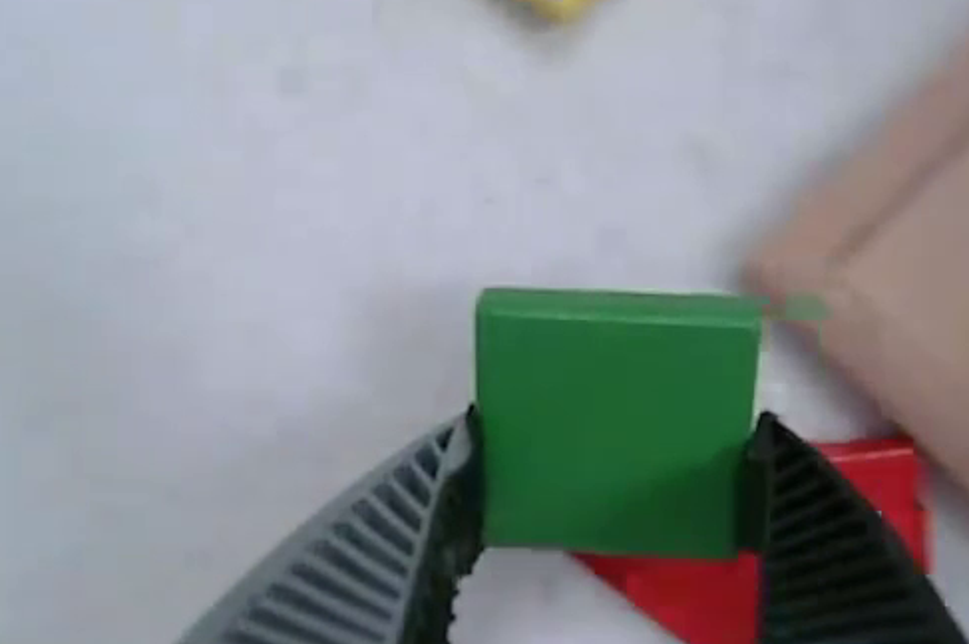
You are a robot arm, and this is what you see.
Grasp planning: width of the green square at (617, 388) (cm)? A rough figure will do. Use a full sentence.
Width-wise, the green square at (617, 388) comes in at 3cm.
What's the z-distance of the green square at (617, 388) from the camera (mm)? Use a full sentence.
The depth of the green square at (617, 388) is 115mm.
